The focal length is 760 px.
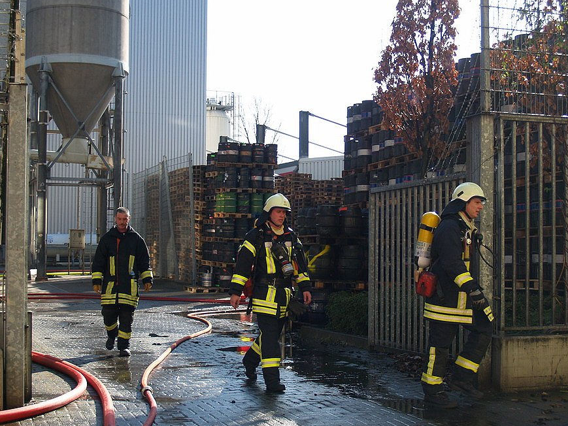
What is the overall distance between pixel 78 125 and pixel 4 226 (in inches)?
633

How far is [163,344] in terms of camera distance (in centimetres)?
1098

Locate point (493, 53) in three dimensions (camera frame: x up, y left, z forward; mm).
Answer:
(1642, -2150, 7838)

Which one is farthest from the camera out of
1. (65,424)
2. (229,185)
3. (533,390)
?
(229,185)

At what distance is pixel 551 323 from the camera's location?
7.84 meters

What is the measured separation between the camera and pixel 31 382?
21.4 ft

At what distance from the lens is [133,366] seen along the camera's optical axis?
8886 millimetres

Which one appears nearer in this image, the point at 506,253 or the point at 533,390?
the point at 533,390

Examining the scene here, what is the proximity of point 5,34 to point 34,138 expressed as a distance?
74.2 ft

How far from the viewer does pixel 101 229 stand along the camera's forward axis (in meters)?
23.4

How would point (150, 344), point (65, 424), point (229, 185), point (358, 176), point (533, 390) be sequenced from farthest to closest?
point (229, 185) → point (358, 176) → point (150, 344) → point (533, 390) → point (65, 424)

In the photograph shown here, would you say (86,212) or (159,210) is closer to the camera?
(159,210)

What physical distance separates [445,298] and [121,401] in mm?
3093

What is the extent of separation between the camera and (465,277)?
22.0 feet

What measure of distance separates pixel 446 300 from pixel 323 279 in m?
5.07

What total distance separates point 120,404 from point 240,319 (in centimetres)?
811

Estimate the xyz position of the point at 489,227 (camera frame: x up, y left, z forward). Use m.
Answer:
(-0.14, -2.06, 7.64)

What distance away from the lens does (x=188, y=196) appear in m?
23.6

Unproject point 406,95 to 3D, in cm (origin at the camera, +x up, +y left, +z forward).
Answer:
(195, -204, 1271)

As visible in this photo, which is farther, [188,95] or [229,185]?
[188,95]

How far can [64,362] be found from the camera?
8131 mm

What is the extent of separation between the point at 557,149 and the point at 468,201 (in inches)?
76.7

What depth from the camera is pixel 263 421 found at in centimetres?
614
